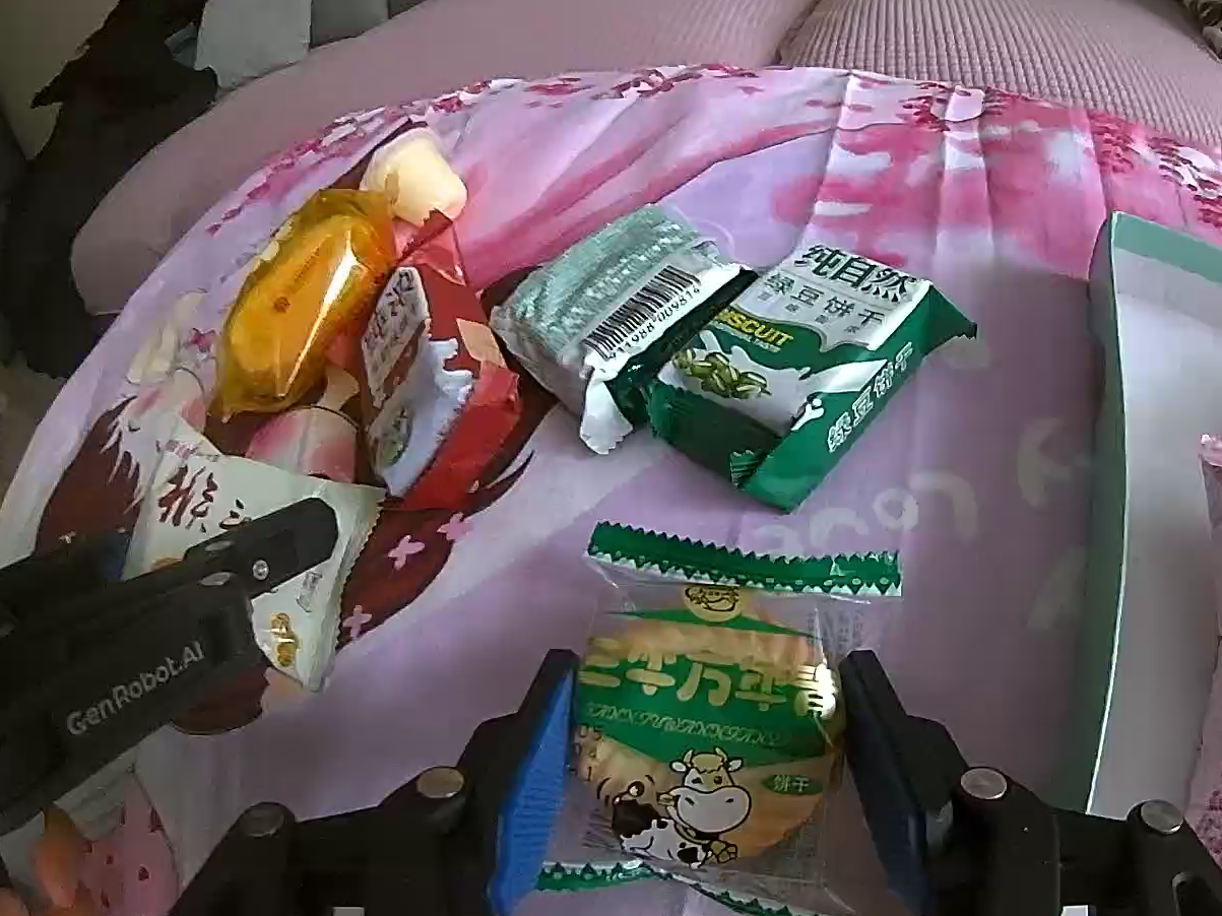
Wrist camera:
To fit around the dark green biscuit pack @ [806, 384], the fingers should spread 47 mm.
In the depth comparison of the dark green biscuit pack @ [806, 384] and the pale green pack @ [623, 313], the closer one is the dark green biscuit pack.
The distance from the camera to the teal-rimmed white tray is 121 mm.
